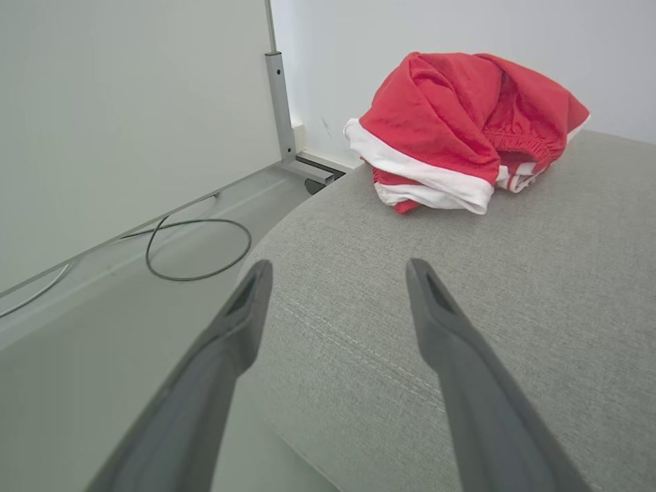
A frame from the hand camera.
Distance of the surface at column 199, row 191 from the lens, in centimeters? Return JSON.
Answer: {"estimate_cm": 87.6}
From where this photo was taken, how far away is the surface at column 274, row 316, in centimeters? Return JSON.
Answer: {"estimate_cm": 27.5}
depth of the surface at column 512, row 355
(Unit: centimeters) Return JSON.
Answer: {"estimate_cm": 20.2}
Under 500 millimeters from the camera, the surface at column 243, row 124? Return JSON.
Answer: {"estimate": false}
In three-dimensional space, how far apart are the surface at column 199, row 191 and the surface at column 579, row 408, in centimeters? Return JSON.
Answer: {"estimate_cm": 88.0}
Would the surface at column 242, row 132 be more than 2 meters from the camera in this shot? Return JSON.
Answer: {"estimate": false}
